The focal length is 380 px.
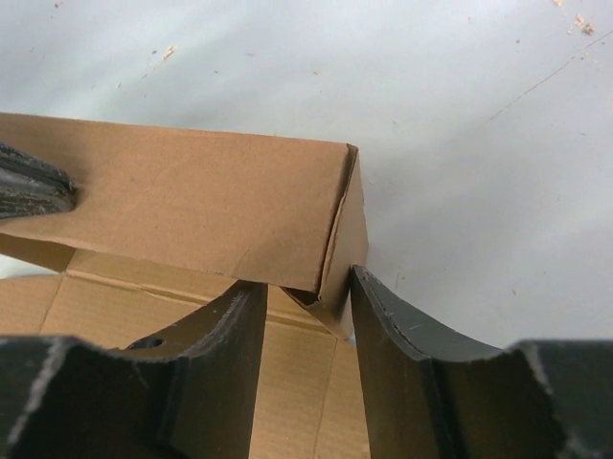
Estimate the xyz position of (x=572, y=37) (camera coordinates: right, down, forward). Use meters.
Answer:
(0.158, -0.118, 0.224)

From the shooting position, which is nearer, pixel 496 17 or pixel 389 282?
pixel 389 282

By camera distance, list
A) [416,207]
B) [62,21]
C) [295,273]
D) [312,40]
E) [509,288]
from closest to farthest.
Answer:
[295,273], [509,288], [416,207], [312,40], [62,21]

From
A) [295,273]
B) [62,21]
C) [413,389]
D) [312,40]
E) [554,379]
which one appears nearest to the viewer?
[554,379]

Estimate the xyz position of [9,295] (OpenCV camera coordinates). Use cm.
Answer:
(-19.1, 4.0, 23.4)

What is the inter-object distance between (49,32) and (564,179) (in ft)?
1.329

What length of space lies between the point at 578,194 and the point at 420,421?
0.606 ft

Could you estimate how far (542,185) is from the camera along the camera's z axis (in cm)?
19.6

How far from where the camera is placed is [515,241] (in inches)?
7.43

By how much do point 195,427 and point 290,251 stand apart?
5.8 cm

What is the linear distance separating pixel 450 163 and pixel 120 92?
0.242 m

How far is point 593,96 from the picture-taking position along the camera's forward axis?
0.208 metres

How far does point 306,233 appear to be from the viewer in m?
0.113

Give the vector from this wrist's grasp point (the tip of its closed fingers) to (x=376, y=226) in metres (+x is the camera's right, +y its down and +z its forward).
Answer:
(0.037, -0.020, 0.056)

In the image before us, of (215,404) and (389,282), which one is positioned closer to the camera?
(215,404)

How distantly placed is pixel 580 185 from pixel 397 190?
0.093 meters

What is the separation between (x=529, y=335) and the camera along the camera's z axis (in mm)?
173

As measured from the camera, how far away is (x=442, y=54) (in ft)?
0.778

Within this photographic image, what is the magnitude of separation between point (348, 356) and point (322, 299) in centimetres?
8.4

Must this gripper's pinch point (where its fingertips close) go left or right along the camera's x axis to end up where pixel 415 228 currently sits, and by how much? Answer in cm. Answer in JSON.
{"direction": "right", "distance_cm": 5.7}

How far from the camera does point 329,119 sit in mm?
236

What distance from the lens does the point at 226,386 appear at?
0.079 m

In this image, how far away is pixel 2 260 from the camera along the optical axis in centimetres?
24.5

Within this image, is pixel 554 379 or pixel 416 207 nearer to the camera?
pixel 554 379

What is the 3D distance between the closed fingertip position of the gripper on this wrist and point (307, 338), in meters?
0.055

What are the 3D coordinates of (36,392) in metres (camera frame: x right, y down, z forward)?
(-0.023, 0.014, 0.031)

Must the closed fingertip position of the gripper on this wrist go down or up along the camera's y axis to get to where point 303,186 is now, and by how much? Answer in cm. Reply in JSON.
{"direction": "up", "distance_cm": 3.1}
